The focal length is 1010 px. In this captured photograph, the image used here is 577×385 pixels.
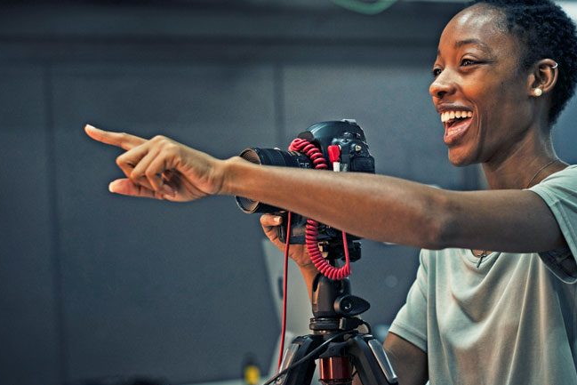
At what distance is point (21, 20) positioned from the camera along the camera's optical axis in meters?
4.38

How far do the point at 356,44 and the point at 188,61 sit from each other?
2.91ft

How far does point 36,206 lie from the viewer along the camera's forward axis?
4.45 m

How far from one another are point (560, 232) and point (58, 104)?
3.48 meters

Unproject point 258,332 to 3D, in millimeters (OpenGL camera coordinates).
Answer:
(-140, -659, -4820)

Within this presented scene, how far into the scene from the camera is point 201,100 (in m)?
4.71

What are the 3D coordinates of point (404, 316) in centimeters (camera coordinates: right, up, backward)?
(19, -20, -166)

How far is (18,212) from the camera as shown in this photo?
442 cm

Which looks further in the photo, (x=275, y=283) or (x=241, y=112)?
(x=241, y=112)

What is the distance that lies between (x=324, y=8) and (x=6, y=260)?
6.17 feet

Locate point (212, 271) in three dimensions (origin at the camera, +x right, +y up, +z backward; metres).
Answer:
(-0.35, -0.36, -4.74)

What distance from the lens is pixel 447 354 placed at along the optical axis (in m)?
1.53

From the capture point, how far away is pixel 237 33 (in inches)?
187

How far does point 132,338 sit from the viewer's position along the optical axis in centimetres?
460

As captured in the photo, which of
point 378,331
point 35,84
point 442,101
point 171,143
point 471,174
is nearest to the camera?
point 171,143

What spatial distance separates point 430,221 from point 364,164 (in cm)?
20

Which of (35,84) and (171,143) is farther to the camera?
(35,84)

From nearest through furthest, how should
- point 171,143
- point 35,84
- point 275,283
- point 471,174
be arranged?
1. point 171,143
2. point 275,283
3. point 35,84
4. point 471,174

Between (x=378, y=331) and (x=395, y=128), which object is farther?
(x=395, y=128)

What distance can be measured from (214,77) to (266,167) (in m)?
3.60

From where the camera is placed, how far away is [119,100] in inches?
180

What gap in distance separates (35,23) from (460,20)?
3.24m

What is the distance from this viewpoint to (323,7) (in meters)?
4.91
